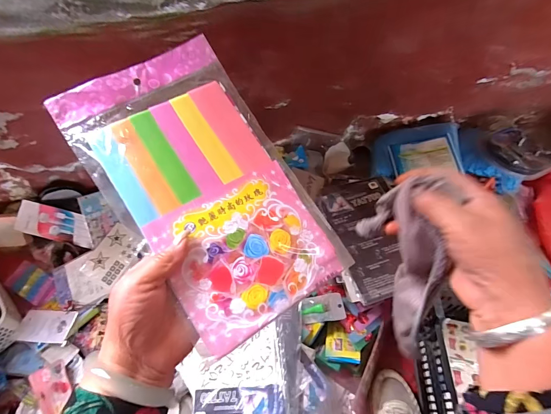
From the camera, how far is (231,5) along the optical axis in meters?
0.584

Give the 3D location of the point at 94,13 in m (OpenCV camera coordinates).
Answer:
(-0.298, -0.319, 0.551)

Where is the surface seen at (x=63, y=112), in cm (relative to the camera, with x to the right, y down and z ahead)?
(-19.4, -8.6, 30.5)

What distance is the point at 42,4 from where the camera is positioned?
1.708 ft

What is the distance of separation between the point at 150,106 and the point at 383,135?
777 millimetres

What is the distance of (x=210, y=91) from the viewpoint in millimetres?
343

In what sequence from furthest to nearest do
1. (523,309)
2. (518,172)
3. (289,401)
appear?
(518,172)
(289,401)
(523,309)

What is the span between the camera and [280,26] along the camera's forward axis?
64.4 centimetres

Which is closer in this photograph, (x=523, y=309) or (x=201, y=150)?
(x=523, y=309)

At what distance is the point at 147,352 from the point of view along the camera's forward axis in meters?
0.256

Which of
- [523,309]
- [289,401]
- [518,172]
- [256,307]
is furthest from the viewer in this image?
[518,172]

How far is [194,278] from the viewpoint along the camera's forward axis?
0.943 feet

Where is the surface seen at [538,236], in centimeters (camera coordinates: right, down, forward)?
(63.8, 7.1, 81.2)

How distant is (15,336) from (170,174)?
72.5 cm

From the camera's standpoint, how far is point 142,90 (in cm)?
32.9

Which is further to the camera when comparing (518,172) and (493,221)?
(518,172)

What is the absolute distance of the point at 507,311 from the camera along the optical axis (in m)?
0.227

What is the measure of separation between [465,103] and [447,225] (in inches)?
33.25

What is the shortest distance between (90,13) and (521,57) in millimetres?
961

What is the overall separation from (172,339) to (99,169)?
0.160m

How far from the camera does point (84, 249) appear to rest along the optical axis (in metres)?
0.833

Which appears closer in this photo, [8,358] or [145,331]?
[145,331]

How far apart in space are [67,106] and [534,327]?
407mm
